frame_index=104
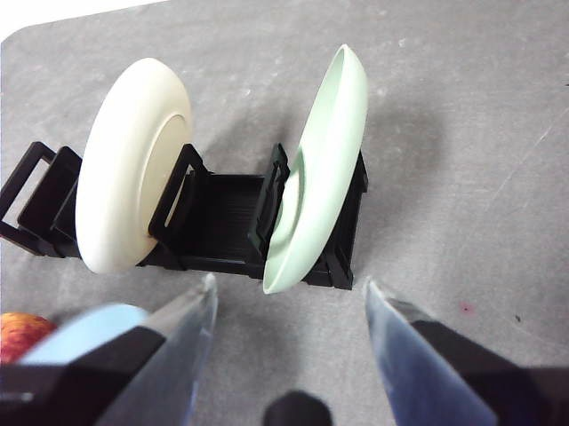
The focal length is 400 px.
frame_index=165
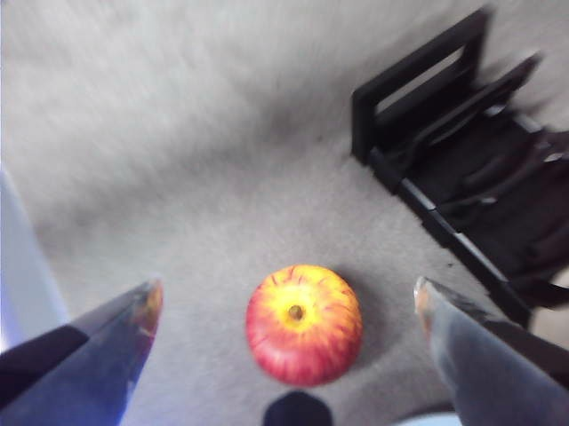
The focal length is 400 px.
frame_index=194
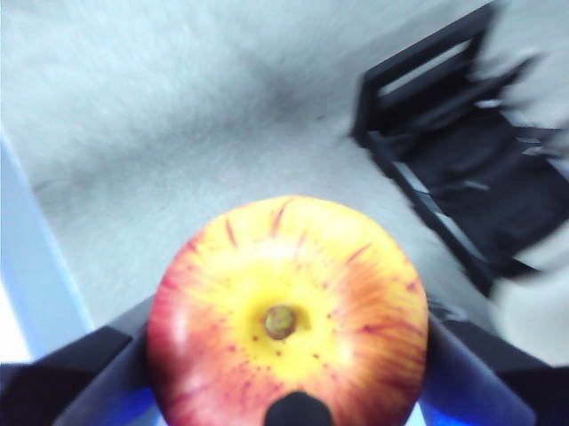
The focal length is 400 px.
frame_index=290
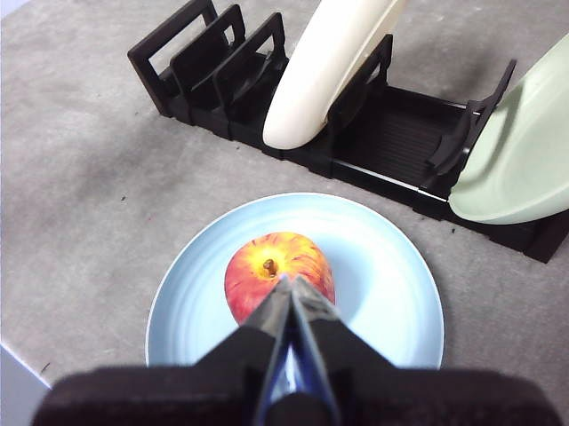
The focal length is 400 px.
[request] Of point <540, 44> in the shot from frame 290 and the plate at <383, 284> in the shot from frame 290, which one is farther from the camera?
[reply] point <540, 44> in the shot from frame 290
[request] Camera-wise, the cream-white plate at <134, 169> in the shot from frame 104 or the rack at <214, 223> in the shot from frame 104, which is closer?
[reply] cream-white plate
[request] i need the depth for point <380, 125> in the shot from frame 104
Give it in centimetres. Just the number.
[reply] 44.4
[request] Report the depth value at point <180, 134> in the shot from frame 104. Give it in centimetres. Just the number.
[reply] 38.1
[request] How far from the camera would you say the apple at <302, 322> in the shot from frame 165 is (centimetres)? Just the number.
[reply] 22.1
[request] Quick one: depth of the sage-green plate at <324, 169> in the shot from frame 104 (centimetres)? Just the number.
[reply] 22.6
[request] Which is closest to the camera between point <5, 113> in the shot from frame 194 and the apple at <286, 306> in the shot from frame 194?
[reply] apple at <286, 306> in the shot from frame 194
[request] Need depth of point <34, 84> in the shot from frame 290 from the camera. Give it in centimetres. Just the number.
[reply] 52.6
